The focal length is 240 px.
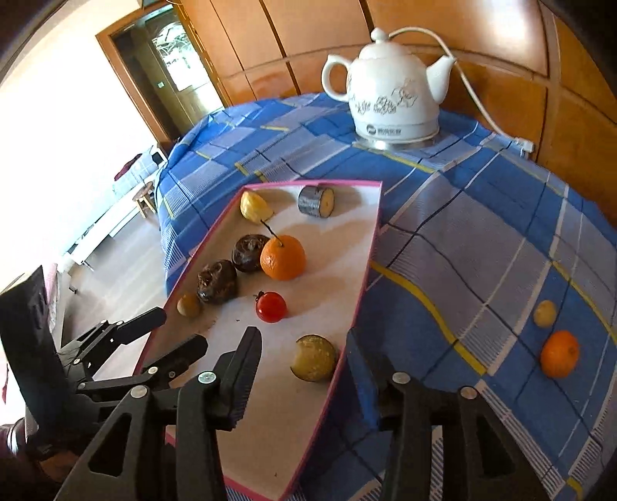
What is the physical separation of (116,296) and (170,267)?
154.0cm

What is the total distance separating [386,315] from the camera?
172 mm

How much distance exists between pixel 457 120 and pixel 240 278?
486mm

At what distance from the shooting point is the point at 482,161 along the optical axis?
246 mm

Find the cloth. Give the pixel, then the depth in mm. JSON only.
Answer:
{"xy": [463, 270], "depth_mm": 179}

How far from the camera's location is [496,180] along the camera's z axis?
22.1 cm

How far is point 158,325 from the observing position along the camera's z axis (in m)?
0.191

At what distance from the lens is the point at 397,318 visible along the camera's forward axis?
0.165 metres

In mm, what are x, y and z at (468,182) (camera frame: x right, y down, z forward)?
(207, -109, 230)

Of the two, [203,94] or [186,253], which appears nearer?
[186,253]

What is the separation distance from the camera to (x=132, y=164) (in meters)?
1.685

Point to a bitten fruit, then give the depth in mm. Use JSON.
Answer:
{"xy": [313, 357], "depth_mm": 151}

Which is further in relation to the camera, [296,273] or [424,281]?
[296,273]

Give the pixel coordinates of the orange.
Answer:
[560, 353]

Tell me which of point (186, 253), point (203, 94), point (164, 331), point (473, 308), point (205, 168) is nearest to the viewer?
point (473, 308)

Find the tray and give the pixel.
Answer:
(368, 246)

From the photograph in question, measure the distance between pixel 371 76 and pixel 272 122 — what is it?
1.265 feet

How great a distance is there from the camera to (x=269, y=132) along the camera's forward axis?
1.658 ft

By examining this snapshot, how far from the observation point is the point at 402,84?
0.750ft

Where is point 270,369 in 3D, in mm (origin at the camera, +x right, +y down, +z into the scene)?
(-27, 82, 182)

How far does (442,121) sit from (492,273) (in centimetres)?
35.2
